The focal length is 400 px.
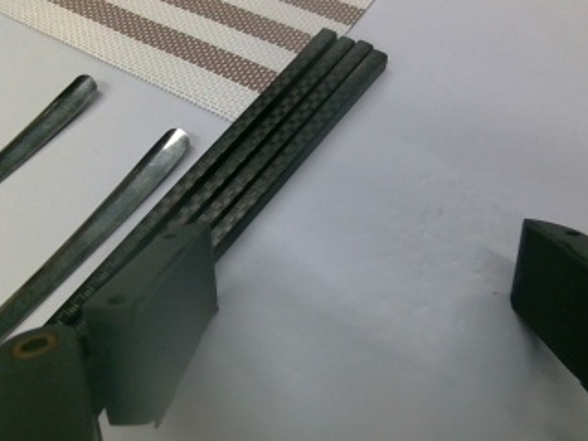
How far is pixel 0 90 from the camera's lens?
0.149 m

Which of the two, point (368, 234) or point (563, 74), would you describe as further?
point (563, 74)

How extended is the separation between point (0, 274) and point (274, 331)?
77mm

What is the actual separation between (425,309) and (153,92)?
4.46 inches

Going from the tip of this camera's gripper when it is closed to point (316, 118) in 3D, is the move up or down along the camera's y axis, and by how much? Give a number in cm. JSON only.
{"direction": "up", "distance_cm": 3.8}

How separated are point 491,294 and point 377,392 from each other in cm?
3.8

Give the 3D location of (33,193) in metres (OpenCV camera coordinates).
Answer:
(-0.078, -0.008, 0.126)

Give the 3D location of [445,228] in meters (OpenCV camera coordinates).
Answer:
(0.042, 0.002, 0.107)

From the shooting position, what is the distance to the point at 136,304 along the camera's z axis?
0.203ft

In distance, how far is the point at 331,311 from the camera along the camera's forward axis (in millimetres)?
100

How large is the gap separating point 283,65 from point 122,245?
0.081 meters

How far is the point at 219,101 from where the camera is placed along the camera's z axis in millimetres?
136

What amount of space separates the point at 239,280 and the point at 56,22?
13.4 cm

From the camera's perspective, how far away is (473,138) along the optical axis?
0.395ft

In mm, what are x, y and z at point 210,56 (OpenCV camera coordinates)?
(-30, -60, 147)

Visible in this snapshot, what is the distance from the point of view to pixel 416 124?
0.125 m

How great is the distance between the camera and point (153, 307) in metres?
0.066

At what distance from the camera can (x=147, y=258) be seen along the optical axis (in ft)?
0.243

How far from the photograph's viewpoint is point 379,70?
0.435 ft

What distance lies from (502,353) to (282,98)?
97mm

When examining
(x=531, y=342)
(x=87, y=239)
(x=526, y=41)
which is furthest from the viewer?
(x=526, y=41)

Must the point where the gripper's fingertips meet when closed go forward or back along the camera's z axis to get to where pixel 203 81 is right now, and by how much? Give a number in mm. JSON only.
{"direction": "forward", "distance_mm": 30}

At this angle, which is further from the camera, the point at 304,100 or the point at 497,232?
the point at 304,100

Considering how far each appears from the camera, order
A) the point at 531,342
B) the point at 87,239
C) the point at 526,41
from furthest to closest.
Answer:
the point at 526,41 > the point at 87,239 > the point at 531,342

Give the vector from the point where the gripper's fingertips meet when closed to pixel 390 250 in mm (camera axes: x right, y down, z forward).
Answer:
(8, 2, -5)

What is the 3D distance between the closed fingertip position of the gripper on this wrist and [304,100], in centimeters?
5.0

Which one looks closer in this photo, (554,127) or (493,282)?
(493,282)
